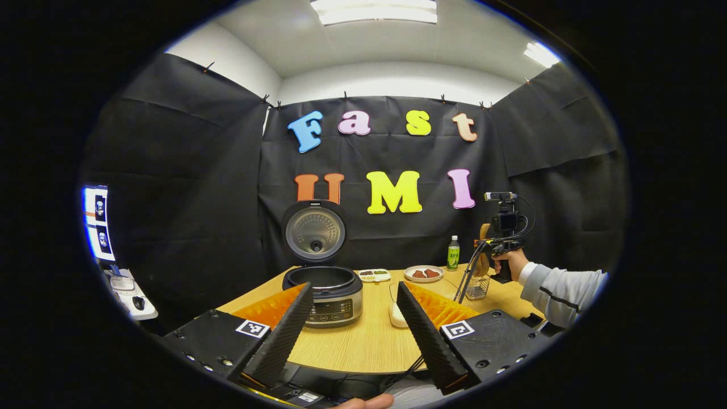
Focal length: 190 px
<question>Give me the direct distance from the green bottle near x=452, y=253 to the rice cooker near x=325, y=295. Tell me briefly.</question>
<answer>My estimate is 29.5 inches.</answer>
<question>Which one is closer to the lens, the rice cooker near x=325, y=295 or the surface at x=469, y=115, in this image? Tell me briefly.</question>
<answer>The rice cooker near x=325, y=295, by the look of it.</answer>
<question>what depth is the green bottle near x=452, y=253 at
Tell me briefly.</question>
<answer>It's about 33.9 inches away.</answer>
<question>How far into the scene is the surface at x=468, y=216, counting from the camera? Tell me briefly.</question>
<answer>The surface at x=468, y=216 sits about 41.5 inches away.</answer>
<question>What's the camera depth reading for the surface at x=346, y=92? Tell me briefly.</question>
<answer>The surface at x=346, y=92 sits about 50.9 inches away.</answer>
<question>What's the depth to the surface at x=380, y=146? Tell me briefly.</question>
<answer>Depth: 46.5 inches.</answer>
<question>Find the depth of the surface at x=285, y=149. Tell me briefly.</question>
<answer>About 47.8 inches.</answer>
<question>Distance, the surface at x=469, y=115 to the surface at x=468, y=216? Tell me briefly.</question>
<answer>Looks like 37.2 inches.</answer>
